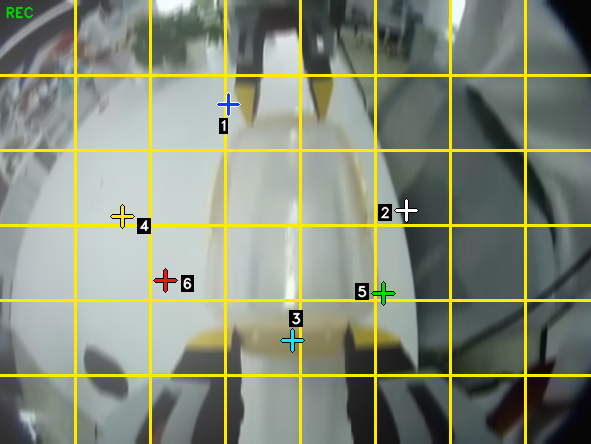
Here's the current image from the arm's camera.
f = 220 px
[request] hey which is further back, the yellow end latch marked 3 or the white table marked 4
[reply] The white table.
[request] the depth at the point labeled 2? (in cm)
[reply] 30.9 cm.
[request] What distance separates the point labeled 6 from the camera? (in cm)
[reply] 24.6 cm.
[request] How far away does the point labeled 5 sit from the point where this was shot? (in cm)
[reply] 23.4 cm.
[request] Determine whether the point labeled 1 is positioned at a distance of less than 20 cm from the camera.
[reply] No.
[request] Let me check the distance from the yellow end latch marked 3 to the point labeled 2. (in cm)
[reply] 28.0 cm.
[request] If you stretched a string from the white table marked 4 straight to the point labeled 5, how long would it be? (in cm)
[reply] 42.9 cm.
